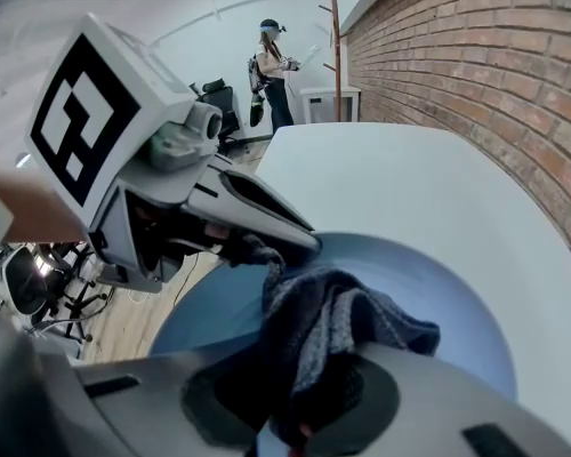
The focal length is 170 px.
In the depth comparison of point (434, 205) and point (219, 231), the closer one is point (219, 231).
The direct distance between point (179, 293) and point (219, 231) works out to 128.7 centimetres.
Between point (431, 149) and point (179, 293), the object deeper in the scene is point (179, 293).
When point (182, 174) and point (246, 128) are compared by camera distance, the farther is point (246, 128).
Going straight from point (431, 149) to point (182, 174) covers 51.0 centimetres.
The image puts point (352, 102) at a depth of 152.8 centimetres.
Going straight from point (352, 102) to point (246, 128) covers 175.2 centimetres.
